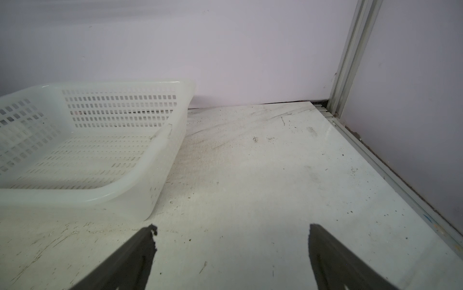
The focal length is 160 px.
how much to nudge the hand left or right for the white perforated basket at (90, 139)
Left 0.308m
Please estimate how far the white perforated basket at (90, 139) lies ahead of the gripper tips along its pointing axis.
0.257m
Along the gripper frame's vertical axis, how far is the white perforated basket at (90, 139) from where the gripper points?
Down 0.068m
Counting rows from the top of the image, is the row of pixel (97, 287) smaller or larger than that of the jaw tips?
Larger
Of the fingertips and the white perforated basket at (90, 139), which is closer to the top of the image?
The white perforated basket at (90, 139)
